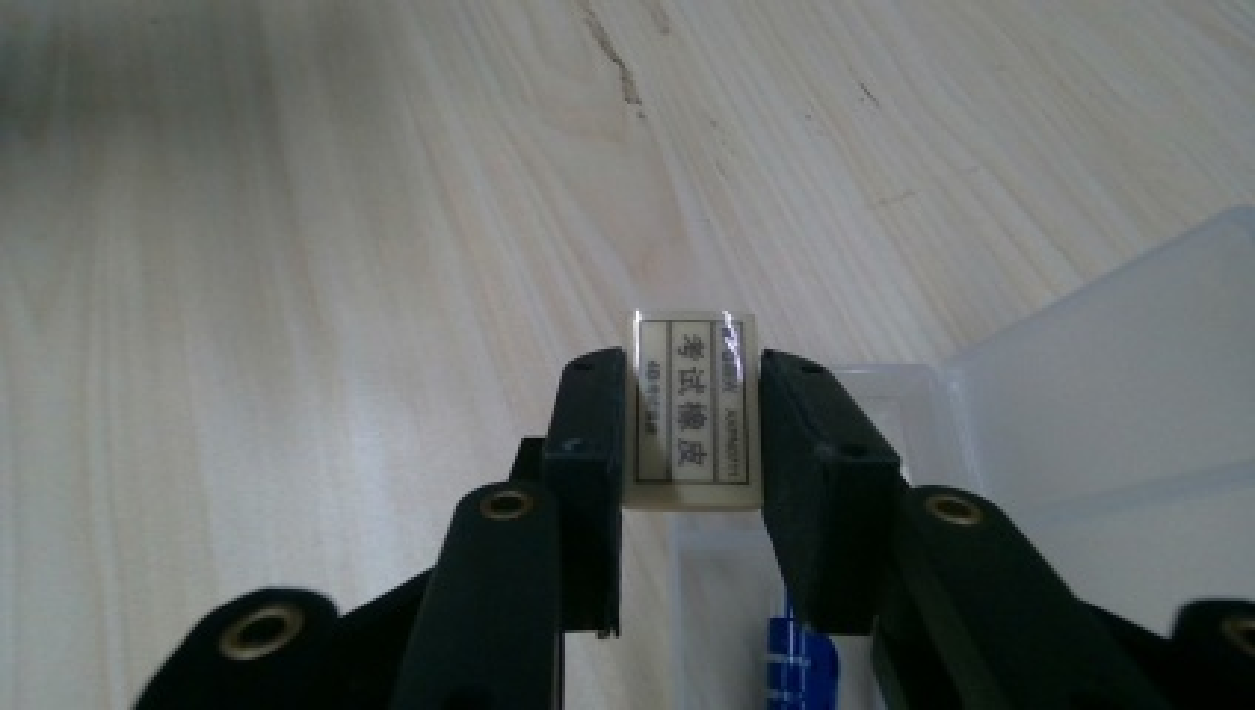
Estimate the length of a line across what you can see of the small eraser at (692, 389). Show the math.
Actual span: about 2.6 cm
Edge pixels: (692, 312), (692, 507)
Apparent span = 507 - 312 = 195 px
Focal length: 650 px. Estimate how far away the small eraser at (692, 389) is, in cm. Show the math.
Distance = focal length * actual span / apparent span = 650 * 2.6 / 195 = 8.7 cm
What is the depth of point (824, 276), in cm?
20.0
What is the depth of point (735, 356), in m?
0.09
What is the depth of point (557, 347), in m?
0.19
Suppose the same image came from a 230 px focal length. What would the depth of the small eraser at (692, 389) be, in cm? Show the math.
Distance = focal length * actual span / apparent span = 230 * 2.6 / 195 = 3.1 cm
